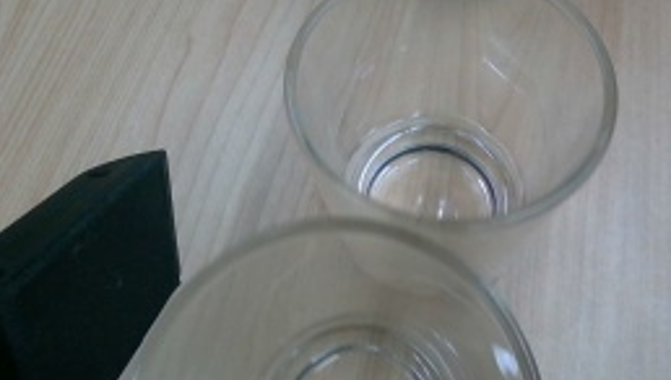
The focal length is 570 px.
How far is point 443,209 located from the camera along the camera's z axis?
0.656ft

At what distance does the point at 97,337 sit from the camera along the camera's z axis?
0.249ft

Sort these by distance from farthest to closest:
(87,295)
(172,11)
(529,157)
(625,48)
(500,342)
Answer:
(172,11), (625,48), (529,157), (500,342), (87,295)

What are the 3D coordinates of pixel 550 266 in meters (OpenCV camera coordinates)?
(0.073, 0.026, 0.189)

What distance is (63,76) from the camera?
9.44 inches

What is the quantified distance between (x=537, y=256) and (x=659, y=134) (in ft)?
0.232

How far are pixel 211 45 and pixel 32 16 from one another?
8.3 centimetres

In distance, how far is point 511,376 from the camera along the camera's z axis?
17.3 cm

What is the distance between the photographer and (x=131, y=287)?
84 mm

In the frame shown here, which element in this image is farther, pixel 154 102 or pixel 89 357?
pixel 154 102

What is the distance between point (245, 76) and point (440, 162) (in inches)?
3.43

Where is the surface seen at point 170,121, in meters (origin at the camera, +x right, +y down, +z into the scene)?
(-0.064, -0.027, 0.227)

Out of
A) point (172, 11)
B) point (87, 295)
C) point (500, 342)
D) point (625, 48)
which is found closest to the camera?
point (87, 295)

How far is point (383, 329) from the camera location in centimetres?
18.3

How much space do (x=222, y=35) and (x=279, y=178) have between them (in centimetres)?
7.3

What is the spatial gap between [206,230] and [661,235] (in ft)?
0.527

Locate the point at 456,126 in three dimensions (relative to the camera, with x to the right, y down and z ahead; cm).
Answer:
(4.6, -2.4, 21.2)

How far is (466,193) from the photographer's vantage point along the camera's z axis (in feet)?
0.660

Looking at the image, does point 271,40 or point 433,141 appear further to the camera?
point 271,40

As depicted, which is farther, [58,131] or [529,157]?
[58,131]

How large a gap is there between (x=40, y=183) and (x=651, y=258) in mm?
223

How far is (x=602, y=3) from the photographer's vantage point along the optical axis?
23.0cm

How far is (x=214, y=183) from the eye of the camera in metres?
0.214
